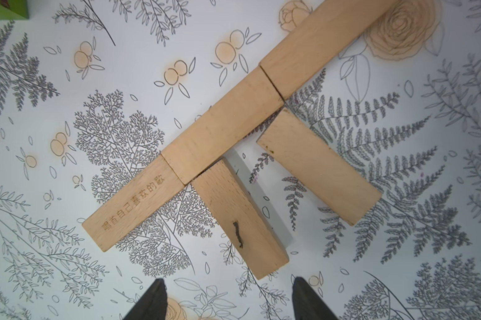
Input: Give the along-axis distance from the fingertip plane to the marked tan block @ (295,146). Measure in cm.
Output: Approximately 5.1 centimetres.
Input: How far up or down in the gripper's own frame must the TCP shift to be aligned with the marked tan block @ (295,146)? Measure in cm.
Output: 4.5 centimetres up.
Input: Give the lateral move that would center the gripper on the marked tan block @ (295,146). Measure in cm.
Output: 3.9 centimetres to the right.
